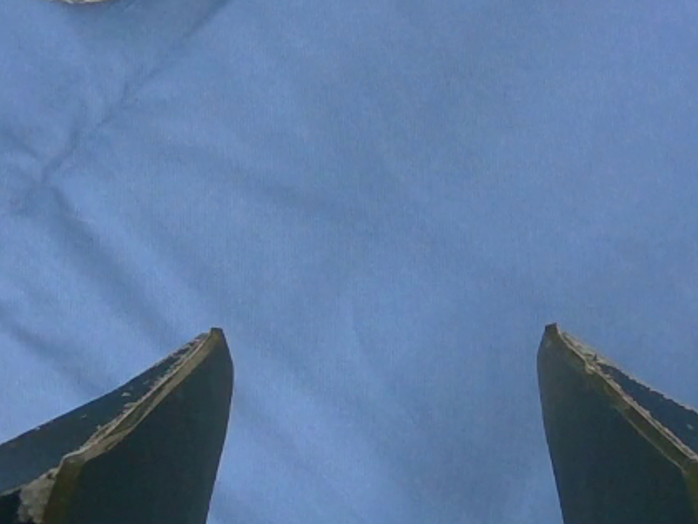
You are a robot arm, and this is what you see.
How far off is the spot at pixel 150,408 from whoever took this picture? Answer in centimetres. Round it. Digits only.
10
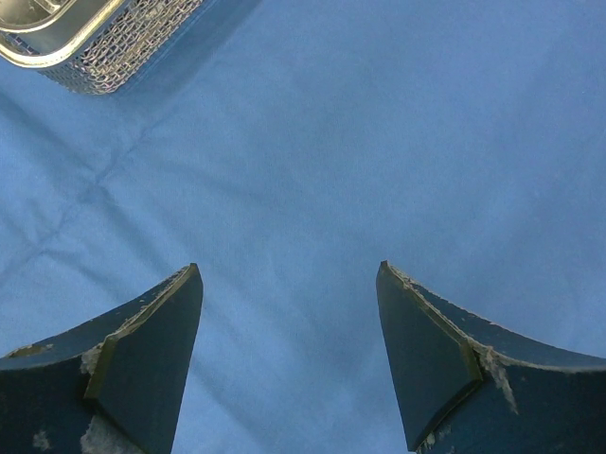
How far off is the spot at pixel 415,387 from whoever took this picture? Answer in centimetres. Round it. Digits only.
10
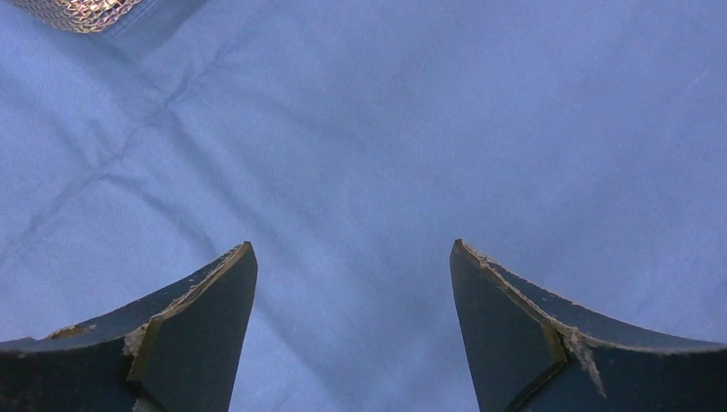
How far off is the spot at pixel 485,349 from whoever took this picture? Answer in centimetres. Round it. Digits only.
11
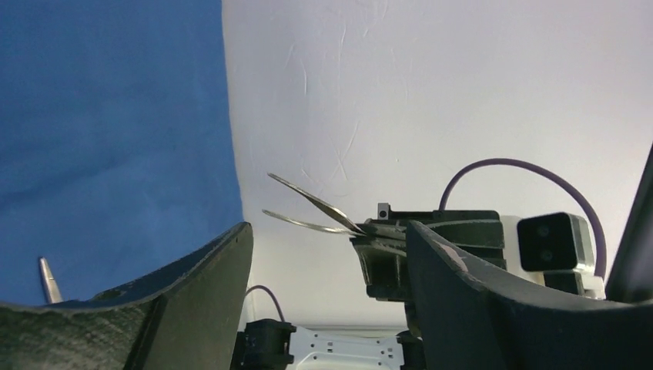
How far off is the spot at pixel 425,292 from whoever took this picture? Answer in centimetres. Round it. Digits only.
11
